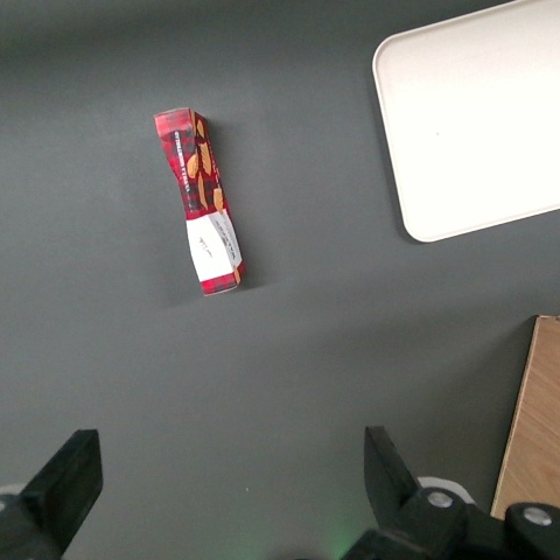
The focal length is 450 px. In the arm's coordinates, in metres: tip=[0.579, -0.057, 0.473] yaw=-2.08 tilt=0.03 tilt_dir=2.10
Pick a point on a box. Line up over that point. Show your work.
Box: at (201, 197)
Going straight down, the gripper lands at: (256, 258)
Offset right in the image ≈ -0.062 m
Offset up in the image ≈ 0.084 m
Image right, in the arm's axes = (cos(yaw), sin(yaw)) = (cos(-2.08), sin(-2.08)) = (-0.487, -0.873)
Image up, in the arm's axes = (-sin(yaw), cos(yaw)) = (0.873, -0.487)
Move = offset right * image right + offset up * image up = -0.062 * (-0.487, -0.873) + 0.084 * (0.873, -0.487) = (0.104, 0.013) m
Target = tip + move = (0.579, -0.057) + (0.104, 0.013) = (0.683, -0.044) m
Distance to move = sqrt(0.104^2 + 0.013^2) = 0.105 m
Lined up already (within 0.02 m)? 0.105 >= 0.02, so no
